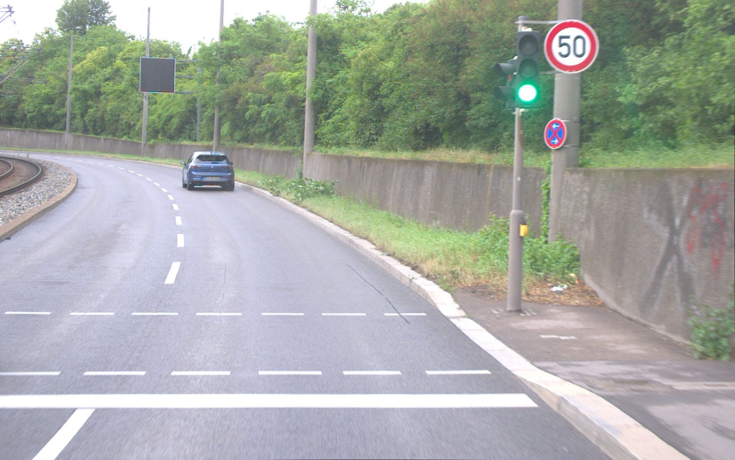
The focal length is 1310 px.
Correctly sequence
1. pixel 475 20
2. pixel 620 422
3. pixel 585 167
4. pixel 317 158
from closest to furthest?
pixel 620 422 → pixel 585 167 → pixel 475 20 → pixel 317 158

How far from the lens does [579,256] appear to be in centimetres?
1700

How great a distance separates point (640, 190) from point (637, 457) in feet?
26.3

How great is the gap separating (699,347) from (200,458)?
636cm

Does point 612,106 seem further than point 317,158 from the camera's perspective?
No

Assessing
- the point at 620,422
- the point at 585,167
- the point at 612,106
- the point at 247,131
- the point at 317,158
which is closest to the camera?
the point at 620,422

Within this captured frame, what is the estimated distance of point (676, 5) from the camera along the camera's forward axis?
18.3 metres

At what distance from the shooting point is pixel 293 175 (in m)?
48.9

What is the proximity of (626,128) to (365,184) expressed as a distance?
635 inches

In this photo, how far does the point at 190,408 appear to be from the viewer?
906cm

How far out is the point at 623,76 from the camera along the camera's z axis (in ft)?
72.3

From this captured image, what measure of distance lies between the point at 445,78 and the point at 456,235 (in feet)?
20.3

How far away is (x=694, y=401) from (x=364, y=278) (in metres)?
10.4

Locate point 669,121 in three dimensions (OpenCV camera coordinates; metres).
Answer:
(4.10, -1.39, 17.66)

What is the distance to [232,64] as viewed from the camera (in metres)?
74.7

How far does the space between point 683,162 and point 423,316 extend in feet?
11.0

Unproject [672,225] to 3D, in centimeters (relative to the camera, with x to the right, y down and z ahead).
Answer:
(319, 1, 1361)

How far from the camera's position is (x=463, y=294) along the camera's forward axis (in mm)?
16320

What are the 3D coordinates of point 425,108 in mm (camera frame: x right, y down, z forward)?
(1328, -2553, 28821)

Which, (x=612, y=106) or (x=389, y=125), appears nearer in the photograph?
(x=612, y=106)

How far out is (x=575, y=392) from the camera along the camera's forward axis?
9.37 m

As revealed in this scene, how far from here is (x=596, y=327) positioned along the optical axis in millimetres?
13976

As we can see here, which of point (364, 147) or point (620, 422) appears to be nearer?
point (620, 422)
